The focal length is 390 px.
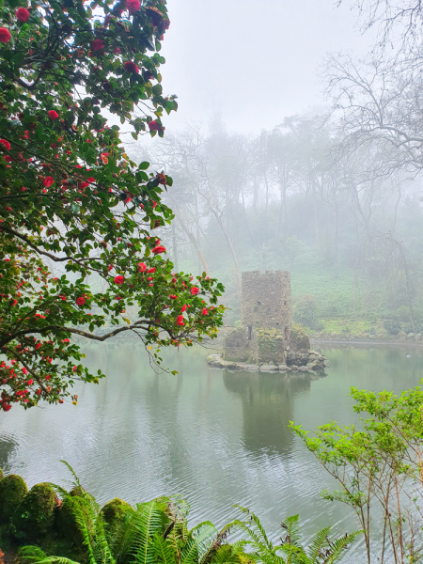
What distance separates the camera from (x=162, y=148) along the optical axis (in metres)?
25.2

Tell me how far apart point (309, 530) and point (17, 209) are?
4.50 m

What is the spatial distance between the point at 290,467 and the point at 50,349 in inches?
189

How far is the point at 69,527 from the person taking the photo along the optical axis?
104 inches

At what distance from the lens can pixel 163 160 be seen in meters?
26.5

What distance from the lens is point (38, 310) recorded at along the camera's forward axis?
263 cm

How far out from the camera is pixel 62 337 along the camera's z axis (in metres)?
2.73

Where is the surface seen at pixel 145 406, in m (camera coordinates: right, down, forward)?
(-1.64, 3.07, 9.63)

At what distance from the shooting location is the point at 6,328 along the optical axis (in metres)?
2.71

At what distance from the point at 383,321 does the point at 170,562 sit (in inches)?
914

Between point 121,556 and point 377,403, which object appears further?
point 377,403

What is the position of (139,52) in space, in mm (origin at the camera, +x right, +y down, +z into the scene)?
(-402, -1284, 2180)

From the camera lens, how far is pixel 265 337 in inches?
594

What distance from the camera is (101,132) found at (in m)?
2.61

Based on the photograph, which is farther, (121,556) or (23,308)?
(23,308)

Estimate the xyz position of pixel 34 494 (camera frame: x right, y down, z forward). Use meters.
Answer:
(-1.26, 1.51, 2.77)

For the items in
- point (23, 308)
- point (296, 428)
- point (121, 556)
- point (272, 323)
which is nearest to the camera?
point (121, 556)

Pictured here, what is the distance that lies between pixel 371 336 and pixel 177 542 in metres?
21.6

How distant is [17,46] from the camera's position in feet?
6.61

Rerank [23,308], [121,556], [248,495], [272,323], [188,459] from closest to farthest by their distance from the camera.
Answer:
1. [121,556]
2. [23,308]
3. [248,495]
4. [188,459]
5. [272,323]

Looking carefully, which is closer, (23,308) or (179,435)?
(23,308)

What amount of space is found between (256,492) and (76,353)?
386 centimetres

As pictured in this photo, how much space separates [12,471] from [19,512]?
3.55 meters
